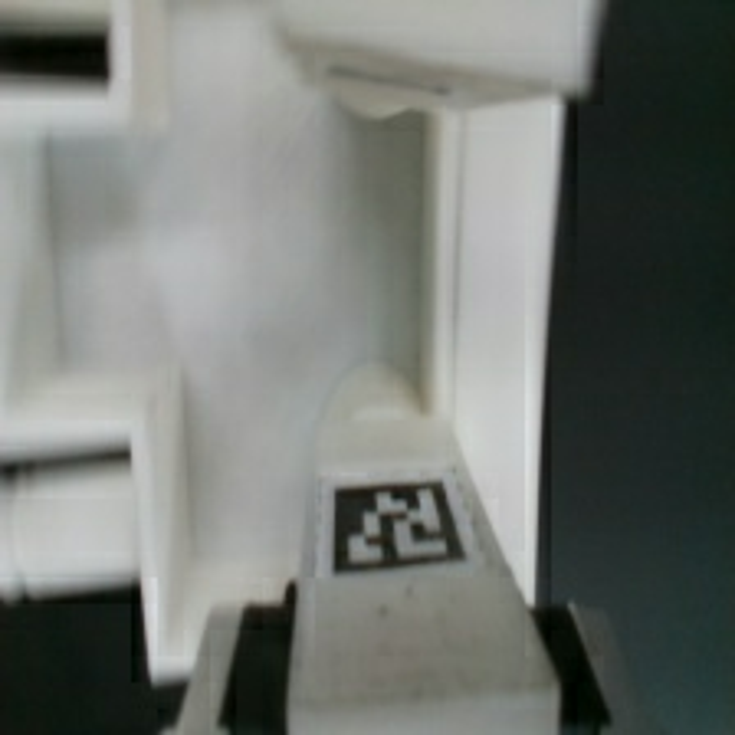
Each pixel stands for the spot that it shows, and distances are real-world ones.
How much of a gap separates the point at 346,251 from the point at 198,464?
0.055 meters

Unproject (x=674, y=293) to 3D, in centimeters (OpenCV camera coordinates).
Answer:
(8.4, -1.1, 14.5)

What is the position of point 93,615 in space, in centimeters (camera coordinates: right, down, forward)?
(-8.4, 4.3, 15.6)

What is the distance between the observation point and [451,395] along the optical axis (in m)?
0.120

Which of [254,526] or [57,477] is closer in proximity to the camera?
[57,477]

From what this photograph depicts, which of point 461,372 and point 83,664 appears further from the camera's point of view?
point 83,664

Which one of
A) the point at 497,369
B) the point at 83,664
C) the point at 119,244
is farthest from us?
the point at 83,664

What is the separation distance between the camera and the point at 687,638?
162 millimetres

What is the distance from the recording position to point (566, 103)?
5.38 inches

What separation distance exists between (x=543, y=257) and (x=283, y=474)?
7.9 centimetres

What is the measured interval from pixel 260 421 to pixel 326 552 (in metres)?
0.074

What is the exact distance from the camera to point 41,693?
0.159 m

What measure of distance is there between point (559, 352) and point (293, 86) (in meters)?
0.084

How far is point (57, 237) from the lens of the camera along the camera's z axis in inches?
5.38

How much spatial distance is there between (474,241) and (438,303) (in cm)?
1.1

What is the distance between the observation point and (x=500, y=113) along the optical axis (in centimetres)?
11.0

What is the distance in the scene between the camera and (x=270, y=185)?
0.449 ft

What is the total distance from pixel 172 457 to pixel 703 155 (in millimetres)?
148

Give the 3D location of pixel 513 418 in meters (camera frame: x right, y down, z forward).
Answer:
(0.032, 0.007, 0.119)

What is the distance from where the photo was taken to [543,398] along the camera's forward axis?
14.9 cm

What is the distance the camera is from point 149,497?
122 millimetres

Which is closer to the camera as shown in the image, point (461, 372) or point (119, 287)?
point (461, 372)

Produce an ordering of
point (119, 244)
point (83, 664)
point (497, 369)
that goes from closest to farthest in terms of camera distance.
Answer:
point (497, 369) → point (119, 244) → point (83, 664)
